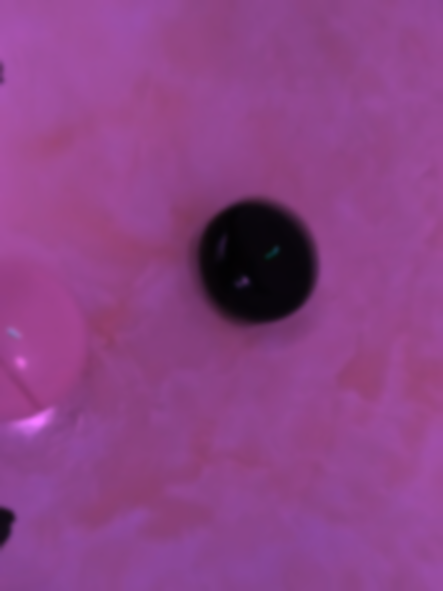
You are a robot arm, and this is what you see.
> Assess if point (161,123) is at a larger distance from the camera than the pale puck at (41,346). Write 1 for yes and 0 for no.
1
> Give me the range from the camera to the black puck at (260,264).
17.1 cm.
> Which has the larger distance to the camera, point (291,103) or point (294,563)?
Point (291,103).
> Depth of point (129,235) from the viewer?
17.3 cm.
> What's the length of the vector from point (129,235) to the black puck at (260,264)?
4.9 cm.
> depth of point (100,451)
15.0 cm.
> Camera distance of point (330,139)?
23.8 cm.
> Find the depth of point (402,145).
27.0 cm.
